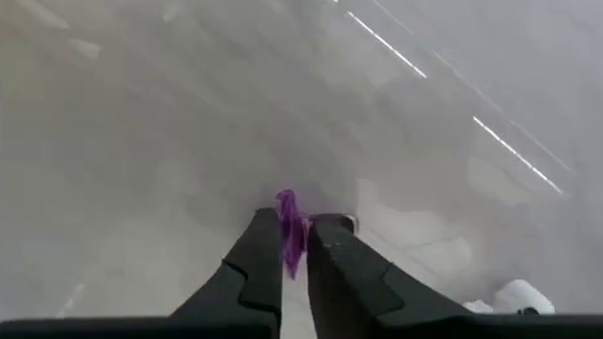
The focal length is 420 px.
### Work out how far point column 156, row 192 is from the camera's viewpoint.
Roughly 9.6cm from the viewpoint.

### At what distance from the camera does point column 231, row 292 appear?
It's about 6.5cm away.

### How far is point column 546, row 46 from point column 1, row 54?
Somewhere around 11.9cm.

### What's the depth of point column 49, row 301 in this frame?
10.1cm.

